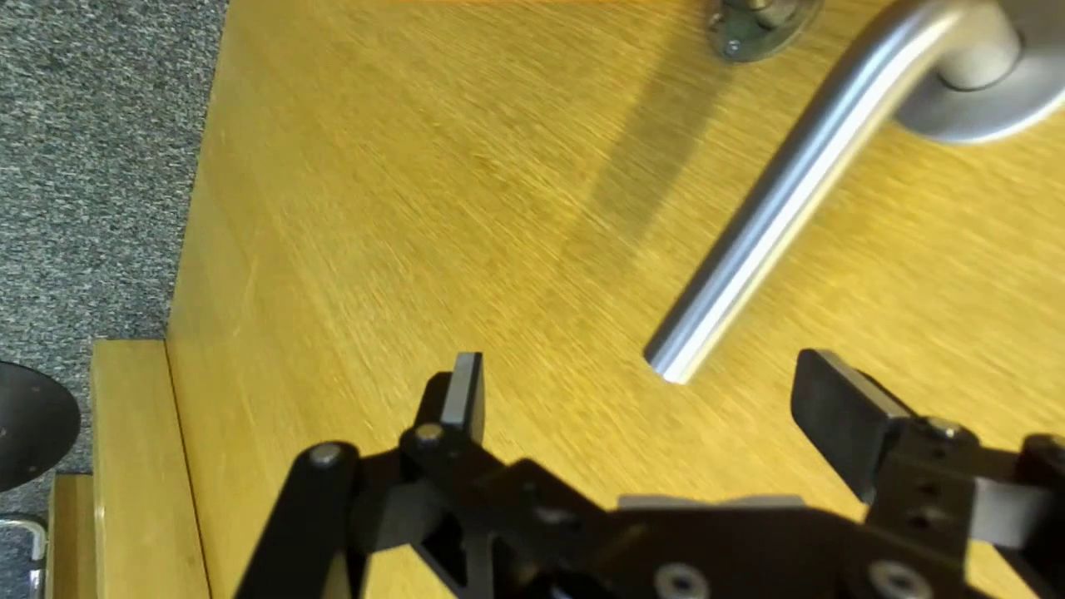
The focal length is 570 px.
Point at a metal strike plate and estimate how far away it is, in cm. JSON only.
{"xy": [755, 26], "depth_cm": 22.5}
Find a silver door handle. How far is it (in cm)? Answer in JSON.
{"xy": [937, 47], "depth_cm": 13.6}
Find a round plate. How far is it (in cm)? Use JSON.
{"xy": [38, 406], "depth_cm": 109.3}
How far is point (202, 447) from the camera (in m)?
0.872
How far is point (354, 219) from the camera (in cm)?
49.8
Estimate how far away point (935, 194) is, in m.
0.178
